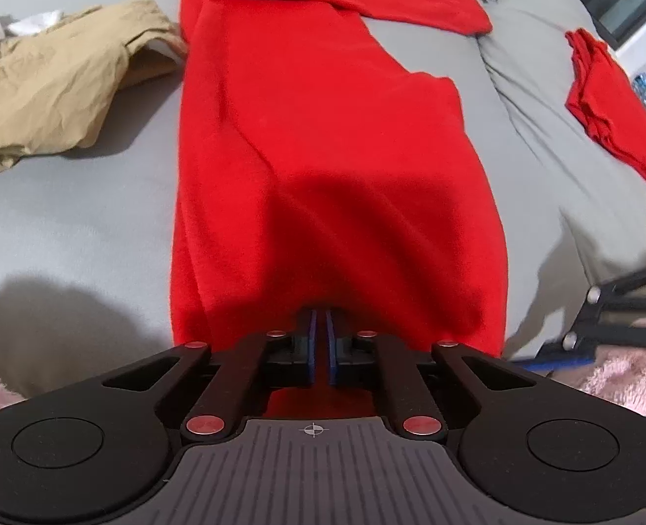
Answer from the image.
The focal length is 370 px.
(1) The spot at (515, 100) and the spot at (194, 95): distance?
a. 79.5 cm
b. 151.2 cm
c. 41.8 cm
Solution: c. 41.8 cm
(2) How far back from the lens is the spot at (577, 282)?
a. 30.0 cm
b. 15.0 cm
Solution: a. 30.0 cm
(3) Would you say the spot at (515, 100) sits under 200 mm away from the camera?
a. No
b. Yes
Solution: a. No
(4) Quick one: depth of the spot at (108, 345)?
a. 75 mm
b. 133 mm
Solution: b. 133 mm
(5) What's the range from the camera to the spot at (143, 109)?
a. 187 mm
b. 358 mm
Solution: a. 187 mm
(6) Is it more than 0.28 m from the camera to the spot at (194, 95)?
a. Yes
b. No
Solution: b. No
